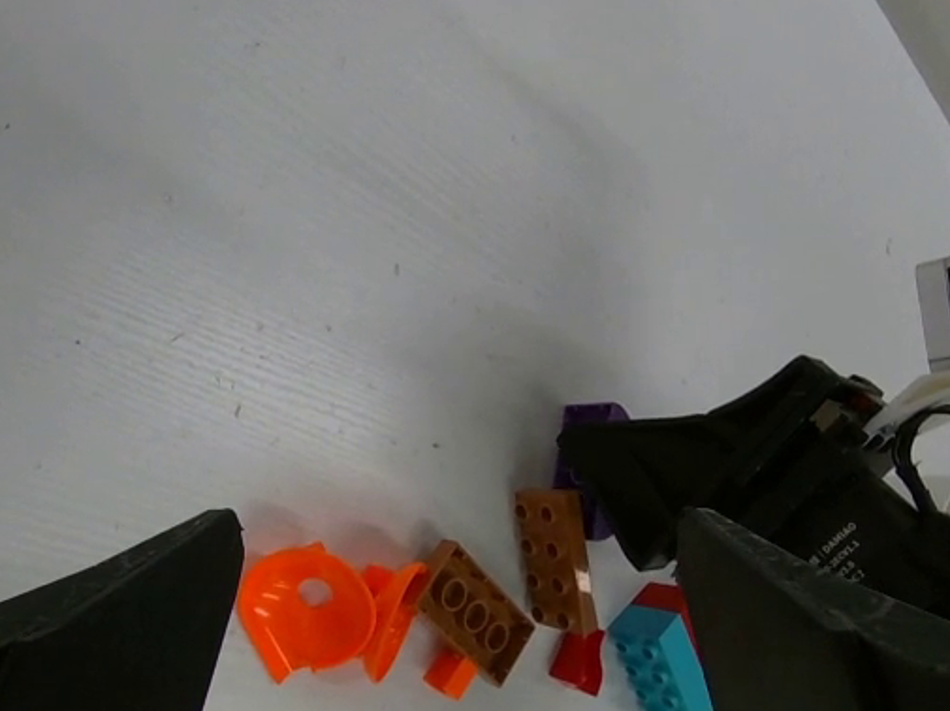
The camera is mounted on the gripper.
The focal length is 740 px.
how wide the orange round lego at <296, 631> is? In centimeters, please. about 4.5 centimeters
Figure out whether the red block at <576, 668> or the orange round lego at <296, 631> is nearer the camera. the orange round lego
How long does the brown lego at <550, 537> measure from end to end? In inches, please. about 2.5 inches
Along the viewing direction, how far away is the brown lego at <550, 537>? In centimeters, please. about 32.1 centimeters
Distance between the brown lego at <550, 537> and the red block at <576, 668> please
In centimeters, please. about 7.0 centimeters
